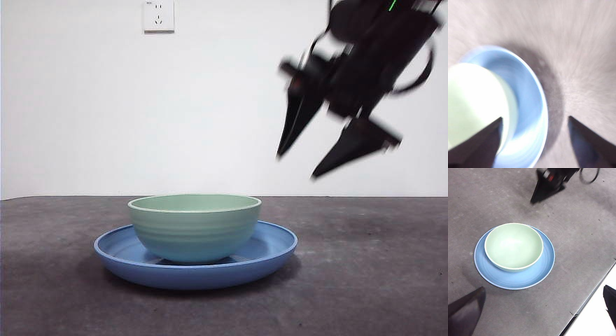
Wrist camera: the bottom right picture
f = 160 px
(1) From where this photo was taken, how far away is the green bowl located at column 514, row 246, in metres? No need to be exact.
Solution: Roughly 0.44 m from the viewpoint.
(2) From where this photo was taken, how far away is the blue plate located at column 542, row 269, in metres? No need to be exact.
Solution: Roughly 0.41 m from the viewpoint.
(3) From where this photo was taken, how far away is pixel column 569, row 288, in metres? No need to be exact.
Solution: Roughly 0.40 m from the viewpoint.
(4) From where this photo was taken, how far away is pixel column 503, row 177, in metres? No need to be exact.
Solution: Roughly 0.63 m from the viewpoint.
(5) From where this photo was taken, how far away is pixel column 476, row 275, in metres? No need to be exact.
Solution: Roughly 0.40 m from the viewpoint.
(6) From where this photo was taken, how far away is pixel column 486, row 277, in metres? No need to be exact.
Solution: Roughly 0.37 m from the viewpoint.
